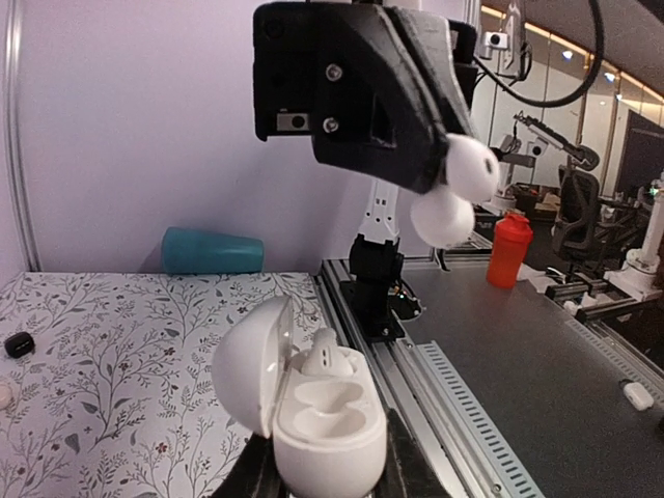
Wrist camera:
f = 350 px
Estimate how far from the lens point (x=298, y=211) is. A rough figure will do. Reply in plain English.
The distance from the camera to point (x=298, y=211) is 0.78 metres.
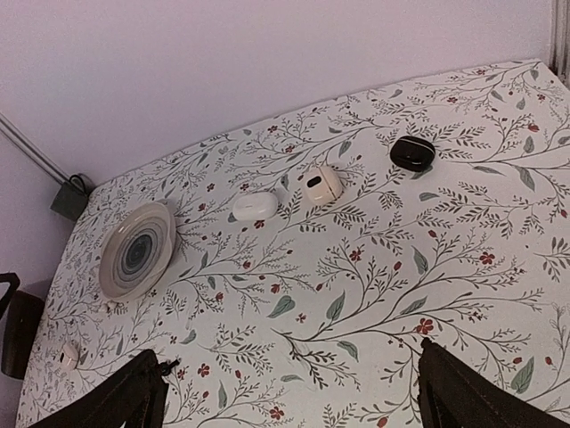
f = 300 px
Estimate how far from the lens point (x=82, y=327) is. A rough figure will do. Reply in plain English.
The distance from the camera to point (x=82, y=327) is 0.45 metres.
